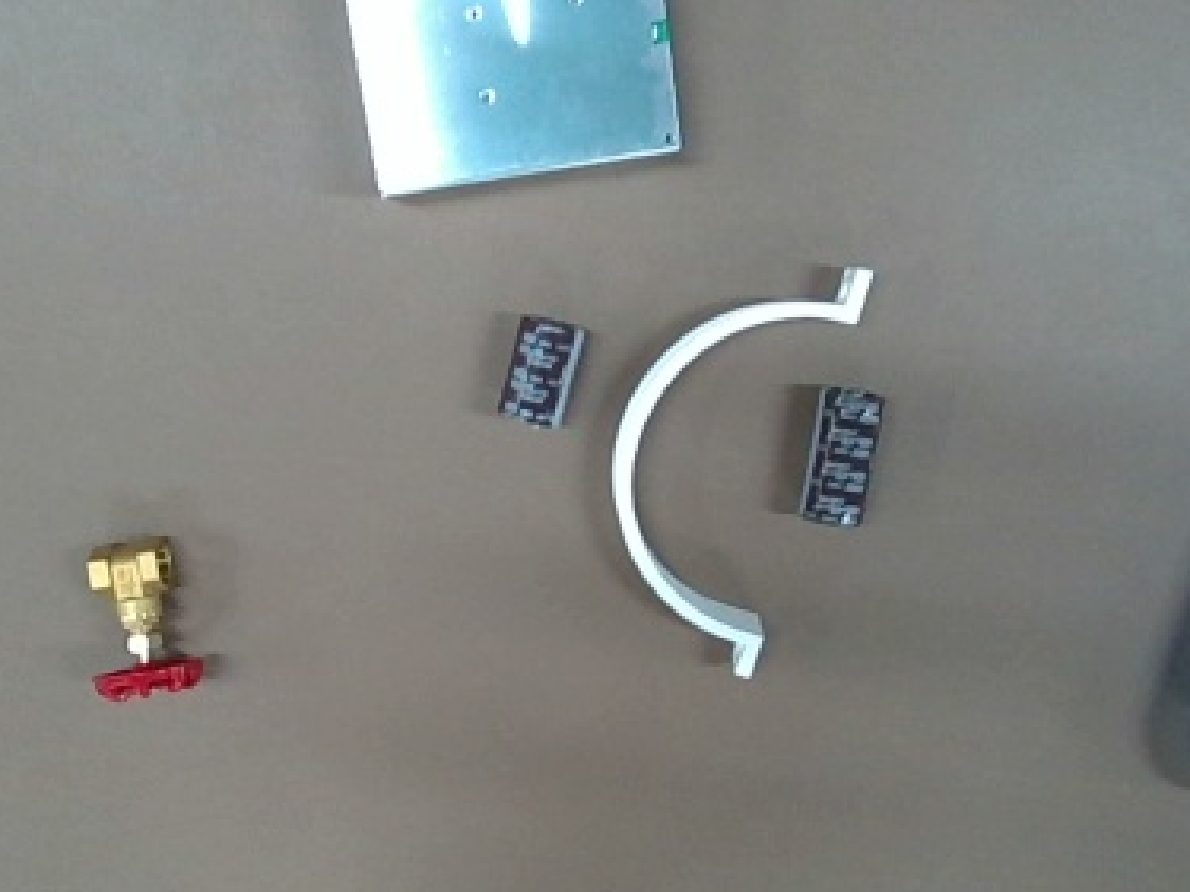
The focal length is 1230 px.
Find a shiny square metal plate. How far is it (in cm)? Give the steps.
Position in the image: (512, 46)
Edge pixels: (361, 74), (668, 26)
Size in pixels = √((668 − 361)² + (74 − 26)²) = 311 px
Real size ≈ 12.9 cm
Depth = focal length × real size ÷ size in pixels = 1230 × 12.9 ÷ 311 = 51.0 cm
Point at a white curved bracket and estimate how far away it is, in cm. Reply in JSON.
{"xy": [725, 623], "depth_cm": 58.9}
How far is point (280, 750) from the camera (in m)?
0.63
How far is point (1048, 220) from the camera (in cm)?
56.6
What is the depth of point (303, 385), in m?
0.59
